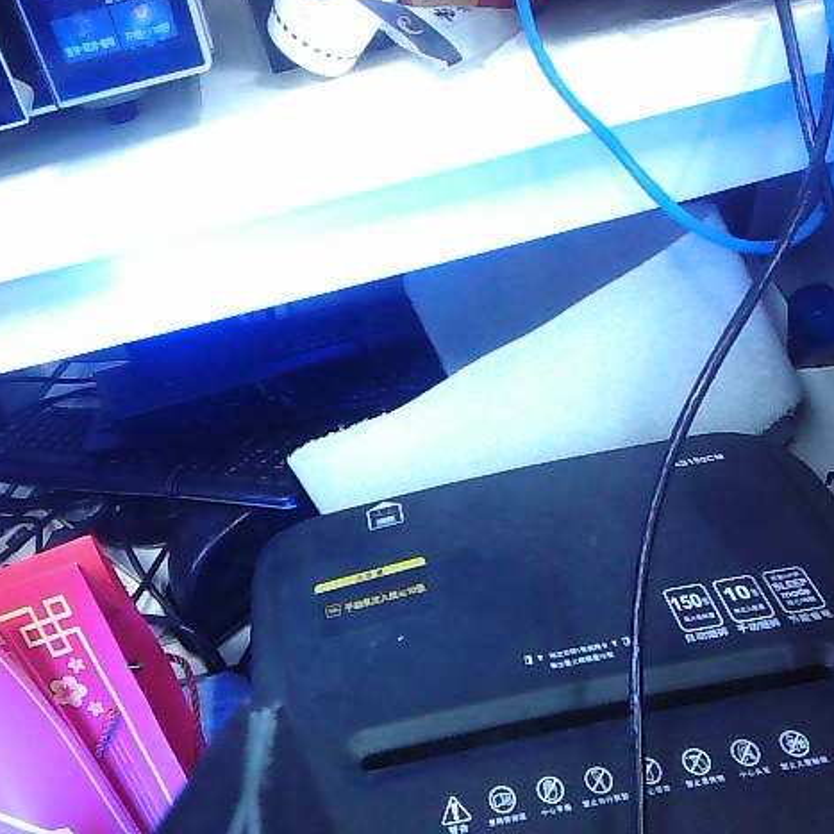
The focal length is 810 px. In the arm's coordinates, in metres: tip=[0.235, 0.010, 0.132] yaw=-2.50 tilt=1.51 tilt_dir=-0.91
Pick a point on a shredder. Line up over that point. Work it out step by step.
Shredder: pixel (559, 674)
Spot straight below the gripper: below the image
Offset right in the image ≈ 0.054 m
Offset up in the image ≈ 0.194 m
Image right, in the arm's axes = (cos(yaw), sin(yaw)) = (cos(-2.50), sin(-2.50)) = (-0.801, -0.598)
Image up, in the arm's axes = (-sin(yaw), cos(yaw)) = (0.598, -0.801)
Move = offset right * image right + offset up * image up = 0.054 * (-0.801, -0.598) + 0.194 * (0.598, -0.801) = (0.073, -0.188) m
Target = tip + move = (0.235, 0.010) + (0.073, -0.188) = (0.308, -0.178) m
Length of the move = sqrt(0.073^2 + (-0.188)^2) = 0.202 m
Lined up before the move (within 0.02 m)? 0.202 >= 0.02, so no
